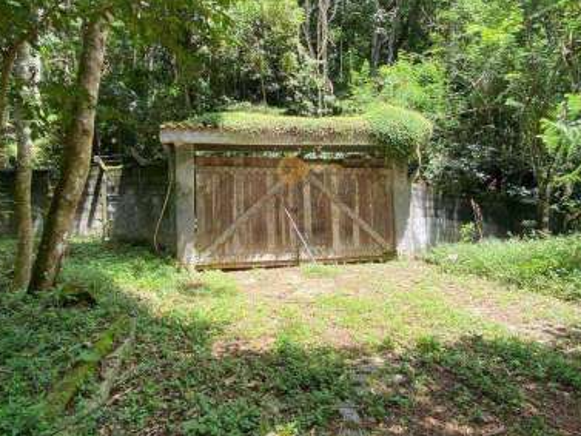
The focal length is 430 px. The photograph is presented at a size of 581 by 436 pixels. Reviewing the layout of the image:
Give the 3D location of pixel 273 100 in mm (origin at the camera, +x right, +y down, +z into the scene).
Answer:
(-383, -2817, 10022)

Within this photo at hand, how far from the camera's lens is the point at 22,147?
4299 mm

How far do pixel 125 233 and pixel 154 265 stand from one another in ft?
8.44

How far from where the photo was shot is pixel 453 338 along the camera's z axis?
12.0 feet

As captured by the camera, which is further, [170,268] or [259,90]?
[259,90]

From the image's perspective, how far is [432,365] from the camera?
3132 mm

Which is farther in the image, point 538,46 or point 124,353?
point 538,46

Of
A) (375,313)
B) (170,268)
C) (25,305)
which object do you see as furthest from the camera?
(170,268)

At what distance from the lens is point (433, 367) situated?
3110mm

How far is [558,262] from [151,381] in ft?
17.2

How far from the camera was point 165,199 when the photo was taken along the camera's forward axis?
23.0 feet

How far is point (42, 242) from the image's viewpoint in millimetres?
4020

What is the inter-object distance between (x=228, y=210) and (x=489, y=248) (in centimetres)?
421

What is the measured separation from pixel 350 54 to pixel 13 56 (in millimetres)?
10743

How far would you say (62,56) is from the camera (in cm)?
748

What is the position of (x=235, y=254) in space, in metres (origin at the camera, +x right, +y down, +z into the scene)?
(-0.85, 0.56, 6.72)

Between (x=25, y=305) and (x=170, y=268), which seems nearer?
(x=25, y=305)

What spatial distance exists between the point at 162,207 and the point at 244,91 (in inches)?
160

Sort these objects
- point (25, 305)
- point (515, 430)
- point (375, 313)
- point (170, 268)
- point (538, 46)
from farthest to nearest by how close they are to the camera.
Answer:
point (538, 46) > point (170, 268) > point (375, 313) > point (25, 305) > point (515, 430)

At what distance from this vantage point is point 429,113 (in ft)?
27.8

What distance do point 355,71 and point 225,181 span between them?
6.22 meters

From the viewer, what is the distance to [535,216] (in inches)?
360

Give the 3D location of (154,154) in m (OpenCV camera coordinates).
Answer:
(-3.06, -1.47, 9.77)
